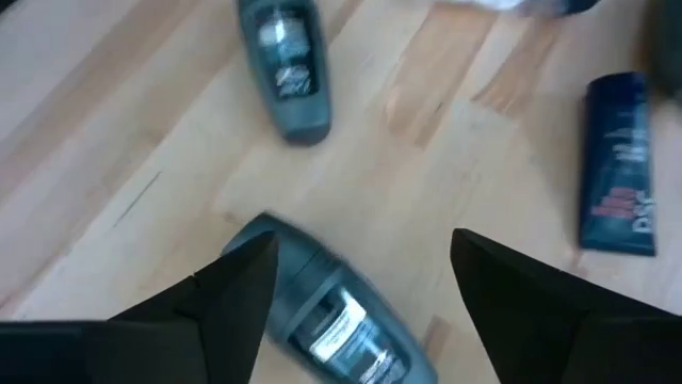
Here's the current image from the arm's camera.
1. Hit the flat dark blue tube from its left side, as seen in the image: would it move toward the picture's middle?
no
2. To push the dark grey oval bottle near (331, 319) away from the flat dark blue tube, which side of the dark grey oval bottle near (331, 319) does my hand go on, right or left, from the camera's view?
right
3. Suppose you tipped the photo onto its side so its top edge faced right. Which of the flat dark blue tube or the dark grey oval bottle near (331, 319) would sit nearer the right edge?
the flat dark blue tube
